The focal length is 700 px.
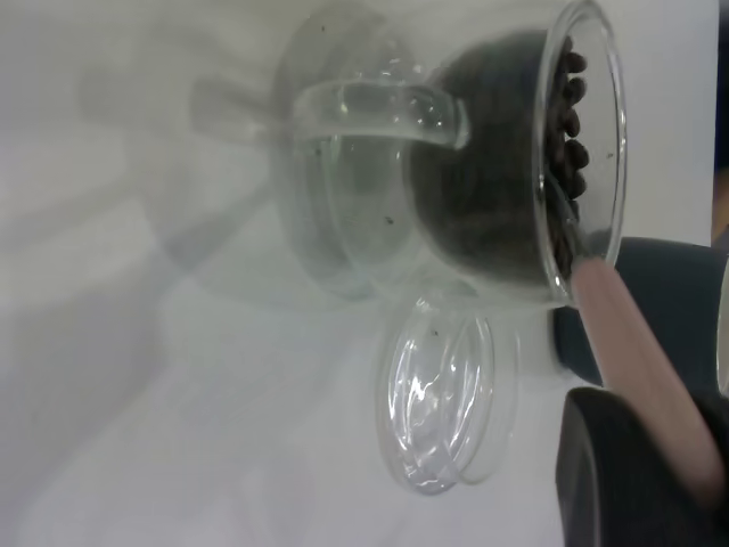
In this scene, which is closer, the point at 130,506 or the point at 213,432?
the point at 130,506

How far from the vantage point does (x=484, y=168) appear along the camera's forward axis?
0.606ft

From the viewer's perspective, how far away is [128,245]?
7.04 inches

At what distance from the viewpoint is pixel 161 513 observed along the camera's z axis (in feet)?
0.63

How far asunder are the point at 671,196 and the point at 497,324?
0.42 meters

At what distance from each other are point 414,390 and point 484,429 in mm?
81

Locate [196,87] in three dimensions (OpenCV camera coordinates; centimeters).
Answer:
(-4.9, -5.4, 19.4)

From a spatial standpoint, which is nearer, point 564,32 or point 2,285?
point 2,285

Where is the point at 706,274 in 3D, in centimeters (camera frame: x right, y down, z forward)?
(18.2, -0.4, 38.4)

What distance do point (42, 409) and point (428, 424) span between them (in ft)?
0.61

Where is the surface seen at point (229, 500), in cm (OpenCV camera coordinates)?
(-4.4, 6.7, 21.5)

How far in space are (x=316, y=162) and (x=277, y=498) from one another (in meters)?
0.11

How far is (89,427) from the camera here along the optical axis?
0.567 ft

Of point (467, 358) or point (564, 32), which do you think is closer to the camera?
point (564, 32)

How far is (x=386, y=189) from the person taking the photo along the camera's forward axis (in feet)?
0.79

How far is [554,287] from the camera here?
19.3 centimetres

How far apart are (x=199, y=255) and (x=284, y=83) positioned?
0.211 ft

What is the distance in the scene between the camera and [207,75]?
197mm

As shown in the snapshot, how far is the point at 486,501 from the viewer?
0.37 m

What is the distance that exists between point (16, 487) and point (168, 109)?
10.0 centimetres

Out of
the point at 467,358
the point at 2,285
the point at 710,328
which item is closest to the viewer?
the point at 2,285

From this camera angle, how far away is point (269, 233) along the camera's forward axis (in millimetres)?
222

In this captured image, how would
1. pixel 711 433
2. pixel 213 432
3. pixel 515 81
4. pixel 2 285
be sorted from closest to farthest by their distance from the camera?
pixel 711 433 < pixel 2 285 < pixel 515 81 < pixel 213 432
